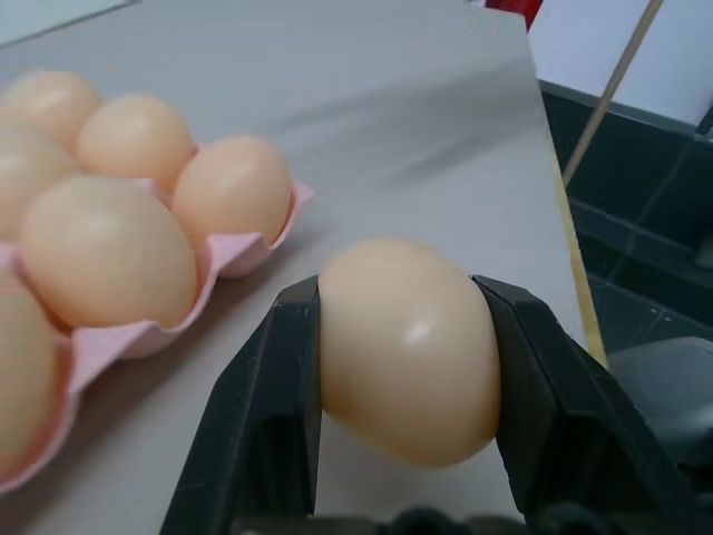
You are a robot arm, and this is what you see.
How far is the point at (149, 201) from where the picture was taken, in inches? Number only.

4.7

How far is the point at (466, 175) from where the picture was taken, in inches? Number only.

9.2

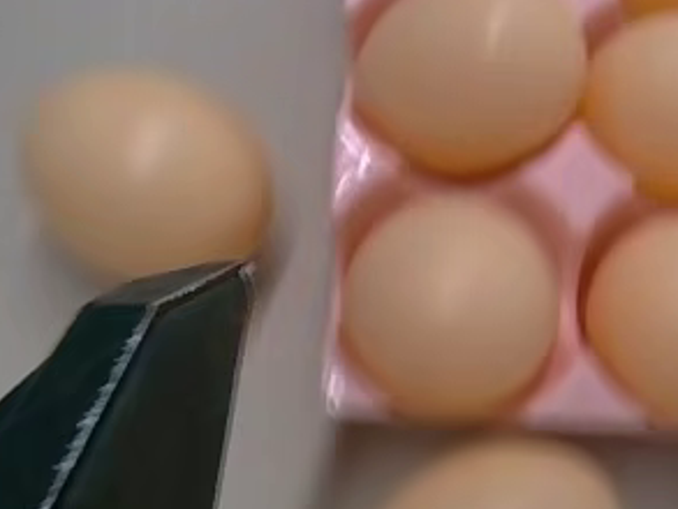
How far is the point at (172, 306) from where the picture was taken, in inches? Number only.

3.2

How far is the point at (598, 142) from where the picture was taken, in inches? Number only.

7.0

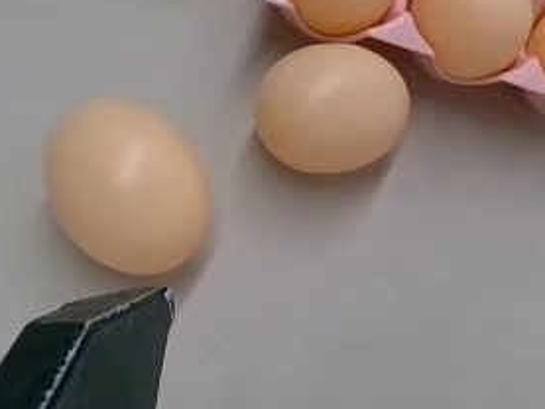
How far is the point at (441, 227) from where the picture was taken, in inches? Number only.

9.7

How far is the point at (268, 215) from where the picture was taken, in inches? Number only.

9.3

